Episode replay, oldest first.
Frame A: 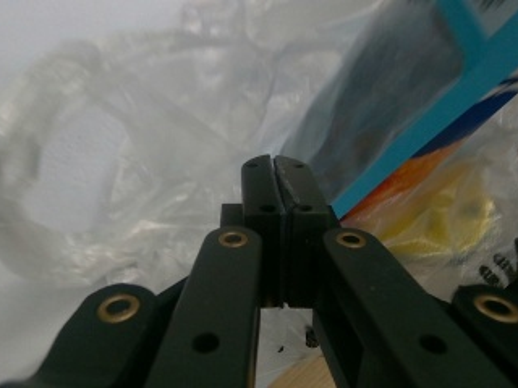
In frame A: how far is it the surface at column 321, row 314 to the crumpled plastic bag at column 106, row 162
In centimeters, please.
15.8 cm
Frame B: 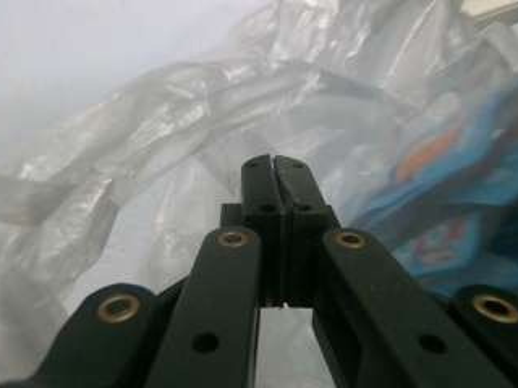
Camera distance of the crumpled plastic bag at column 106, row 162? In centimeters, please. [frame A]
19.5 cm
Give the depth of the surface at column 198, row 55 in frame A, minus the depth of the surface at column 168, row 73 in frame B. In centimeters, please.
5.9 cm
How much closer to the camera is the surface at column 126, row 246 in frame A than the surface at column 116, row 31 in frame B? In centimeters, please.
2.9 cm
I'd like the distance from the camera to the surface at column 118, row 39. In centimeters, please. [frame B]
20.2 cm
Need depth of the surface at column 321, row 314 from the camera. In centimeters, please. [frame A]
8.2 cm
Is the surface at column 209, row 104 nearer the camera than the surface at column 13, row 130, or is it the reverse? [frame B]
the surface at column 13, row 130
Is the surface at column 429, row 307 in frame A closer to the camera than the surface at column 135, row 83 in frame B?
yes
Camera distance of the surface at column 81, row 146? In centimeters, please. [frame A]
19.5 cm
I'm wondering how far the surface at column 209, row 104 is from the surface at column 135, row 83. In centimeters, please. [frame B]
4.2 cm
